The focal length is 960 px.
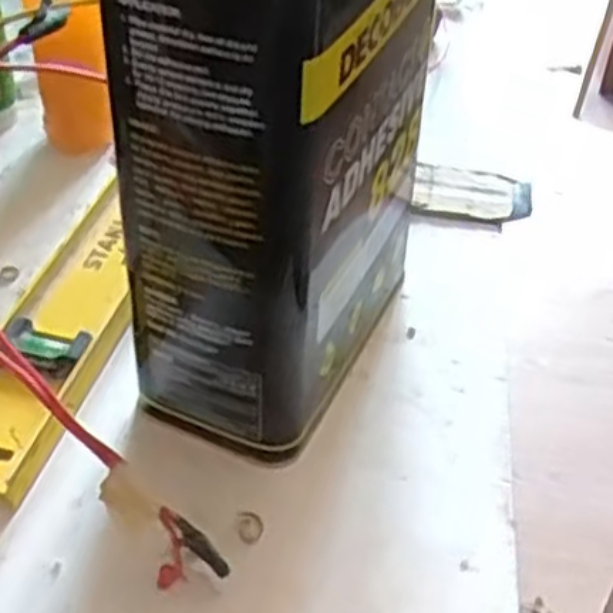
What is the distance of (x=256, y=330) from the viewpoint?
40.2 centimetres

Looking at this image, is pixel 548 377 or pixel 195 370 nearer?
pixel 195 370

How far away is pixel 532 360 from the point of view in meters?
1.582

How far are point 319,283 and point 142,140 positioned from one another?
96 mm

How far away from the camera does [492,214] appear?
1.975 feet

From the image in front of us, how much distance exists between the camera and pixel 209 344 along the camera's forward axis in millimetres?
415

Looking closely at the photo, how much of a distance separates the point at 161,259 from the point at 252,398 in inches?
3.06

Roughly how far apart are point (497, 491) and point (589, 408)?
1.100 metres

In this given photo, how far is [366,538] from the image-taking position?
432 mm

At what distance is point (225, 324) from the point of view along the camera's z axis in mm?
404

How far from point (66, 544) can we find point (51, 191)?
261 mm

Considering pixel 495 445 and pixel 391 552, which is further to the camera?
pixel 495 445

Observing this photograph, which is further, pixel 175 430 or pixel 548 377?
pixel 548 377

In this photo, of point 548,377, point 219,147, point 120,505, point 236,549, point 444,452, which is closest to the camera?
point 219,147

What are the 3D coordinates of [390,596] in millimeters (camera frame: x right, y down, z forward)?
(34, 119, 413)

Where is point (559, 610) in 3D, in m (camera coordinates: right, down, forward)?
(0.310, 0.372, 1.241)

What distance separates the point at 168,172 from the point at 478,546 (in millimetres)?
210

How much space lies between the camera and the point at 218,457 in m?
0.455

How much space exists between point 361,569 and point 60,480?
0.140 metres

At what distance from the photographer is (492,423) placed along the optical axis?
48.8 cm

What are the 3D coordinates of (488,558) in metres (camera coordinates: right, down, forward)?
(0.077, 0.106, 0.424)

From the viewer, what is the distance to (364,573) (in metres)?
0.420

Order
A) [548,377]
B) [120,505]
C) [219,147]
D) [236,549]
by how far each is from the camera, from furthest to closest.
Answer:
[548,377]
[236,549]
[120,505]
[219,147]
